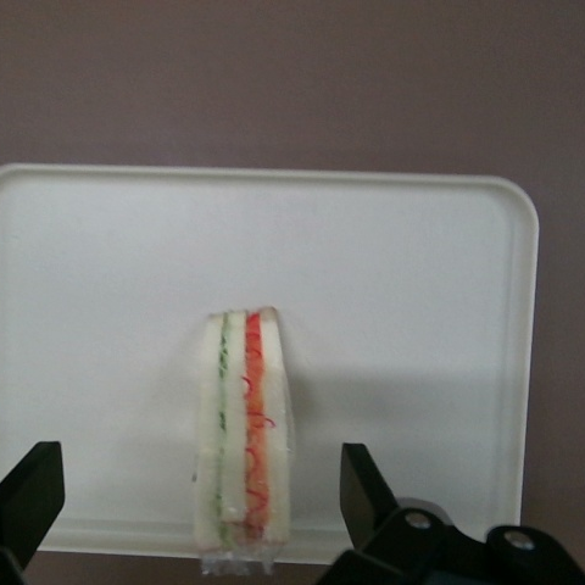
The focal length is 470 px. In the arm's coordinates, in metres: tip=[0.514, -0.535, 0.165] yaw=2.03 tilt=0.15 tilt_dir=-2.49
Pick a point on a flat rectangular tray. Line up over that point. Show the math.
Flat rectangular tray: pixel (93, 306)
Where the gripper would land: (225, 383)
Gap right in the image ≈ -0.093 m
Gap up in the image ≈ 0.045 m
Image right, in the arm's axes = (cos(yaw), sin(yaw)) = (cos(2.03), sin(2.03)) = (-0.443, 0.896)
Image up, in the arm's axes = (-sin(yaw), cos(yaw)) = (-0.896, -0.443)
Move = gap right · image right + gap up · image up = -0.093 · (-0.443, 0.896) + 0.045 · (-0.896, -0.443) = (0.001, -0.103) m
Goal = tip + move = (0.514, -0.535) + (0.001, -0.103) = (0.515, -0.638) m
Length of the move = √(0.001² + (-0.103)²) = 0.103 m
Lined up before the move (within 0.02 m)? 0.103 ≥ 0.02, so no
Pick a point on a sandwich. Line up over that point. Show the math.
Sandwich: pixel (244, 432)
Where the gripper would land: (225, 383)
Gap right in the image ≈ 0.011 m
Gap up in the image ≈ -0.022 m
Image right, in the arm's axes = (cos(yaw), sin(yaw)) = (cos(2.03), sin(2.03)) = (-0.443, 0.896)
Image up, in the arm's axes = (-sin(yaw), cos(yaw)) = (-0.896, -0.443)
Move = gap right · image right + gap up · image up = 0.011 · (-0.443, 0.896) + (-0.022) · (-0.896, -0.443) = (0.015, 0.020) m
Goal = tip + move = (0.514, -0.535) + (0.015, 0.020) = (0.529, -0.515) m
Length of the move = √(0.015² + 0.020²) = 0.025 m
Lined up before the move (within 0.02 m)? 0.025 ≥ 0.02, so no
